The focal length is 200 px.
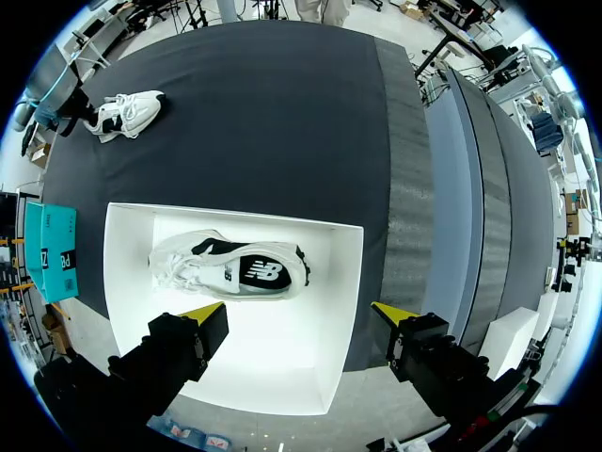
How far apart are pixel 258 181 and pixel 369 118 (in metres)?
0.282

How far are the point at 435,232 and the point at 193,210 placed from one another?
18.77 inches

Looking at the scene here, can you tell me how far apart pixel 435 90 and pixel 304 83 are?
1.505 metres

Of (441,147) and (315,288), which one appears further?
(441,147)

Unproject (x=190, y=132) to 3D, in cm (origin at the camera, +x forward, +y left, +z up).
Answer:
(34.6, 23.6, 21.3)

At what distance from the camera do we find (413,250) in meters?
0.379

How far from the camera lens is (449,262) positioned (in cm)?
51.9

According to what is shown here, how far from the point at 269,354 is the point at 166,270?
256 millimetres

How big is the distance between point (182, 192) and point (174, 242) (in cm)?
10.9

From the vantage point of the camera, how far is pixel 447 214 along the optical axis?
550 millimetres

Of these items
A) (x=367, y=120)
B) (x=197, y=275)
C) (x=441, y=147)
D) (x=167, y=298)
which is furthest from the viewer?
(x=441, y=147)

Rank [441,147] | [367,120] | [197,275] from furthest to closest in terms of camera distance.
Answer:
[441,147] > [367,120] > [197,275]

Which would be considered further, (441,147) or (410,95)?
(441,147)

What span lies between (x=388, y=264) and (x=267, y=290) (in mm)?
244

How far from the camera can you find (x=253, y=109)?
356 mm

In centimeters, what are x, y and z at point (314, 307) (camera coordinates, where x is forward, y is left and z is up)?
(35.5, -2.8, -14.4)

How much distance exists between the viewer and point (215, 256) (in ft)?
0.860

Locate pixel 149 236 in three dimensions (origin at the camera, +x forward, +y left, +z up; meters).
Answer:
(0.322, 0.308, -0.012)

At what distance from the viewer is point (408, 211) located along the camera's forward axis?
37.8 centimetres

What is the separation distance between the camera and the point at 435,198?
0.387 m

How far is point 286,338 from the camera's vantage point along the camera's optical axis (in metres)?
0.350

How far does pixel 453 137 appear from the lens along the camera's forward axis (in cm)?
52.5

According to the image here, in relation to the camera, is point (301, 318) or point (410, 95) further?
point (410, 95)
